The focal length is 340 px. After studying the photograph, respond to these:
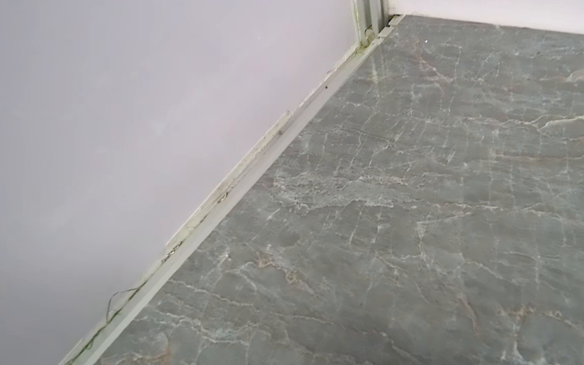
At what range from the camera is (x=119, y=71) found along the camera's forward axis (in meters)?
0.269

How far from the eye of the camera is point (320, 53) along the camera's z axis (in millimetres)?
409

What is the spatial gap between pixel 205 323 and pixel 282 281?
49 mm

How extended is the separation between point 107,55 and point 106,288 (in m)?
0.155

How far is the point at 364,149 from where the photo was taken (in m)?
0.277

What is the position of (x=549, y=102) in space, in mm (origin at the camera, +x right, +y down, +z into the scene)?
(212, -63, 250)

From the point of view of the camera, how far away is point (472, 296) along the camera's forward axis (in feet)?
0.561

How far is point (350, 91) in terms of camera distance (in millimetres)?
337

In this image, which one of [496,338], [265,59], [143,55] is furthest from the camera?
[265,59]

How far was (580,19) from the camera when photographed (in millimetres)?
306

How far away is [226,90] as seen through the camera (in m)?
0.331

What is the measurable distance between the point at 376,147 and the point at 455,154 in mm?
63

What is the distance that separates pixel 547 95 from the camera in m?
0.255

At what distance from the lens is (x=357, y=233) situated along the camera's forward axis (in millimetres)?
225

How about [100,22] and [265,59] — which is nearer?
[100,22]

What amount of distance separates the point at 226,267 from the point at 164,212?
0.099m

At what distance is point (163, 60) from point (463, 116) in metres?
0.235

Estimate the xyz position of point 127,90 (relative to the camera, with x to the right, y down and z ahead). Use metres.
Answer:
(-0.107, -0.058, 0.275)

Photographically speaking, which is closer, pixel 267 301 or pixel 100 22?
pixel 267 301

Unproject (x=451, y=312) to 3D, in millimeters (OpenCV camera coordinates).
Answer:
(87, 66, 170)

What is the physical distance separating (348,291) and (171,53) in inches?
8.33

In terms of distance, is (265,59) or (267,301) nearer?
(267,301)

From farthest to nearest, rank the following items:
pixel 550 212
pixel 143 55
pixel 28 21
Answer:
1. pixel 143 55
2. pixel 28 21
3. pixel 550 212
